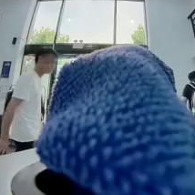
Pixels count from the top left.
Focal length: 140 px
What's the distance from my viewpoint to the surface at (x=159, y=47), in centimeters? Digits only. 303.3
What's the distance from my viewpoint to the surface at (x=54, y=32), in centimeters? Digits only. 364.1
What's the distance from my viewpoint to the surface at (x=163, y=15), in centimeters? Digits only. 306.5
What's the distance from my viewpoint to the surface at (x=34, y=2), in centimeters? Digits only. 356.0
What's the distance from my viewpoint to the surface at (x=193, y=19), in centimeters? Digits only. 278.6
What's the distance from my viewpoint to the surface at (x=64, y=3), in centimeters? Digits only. 368.2
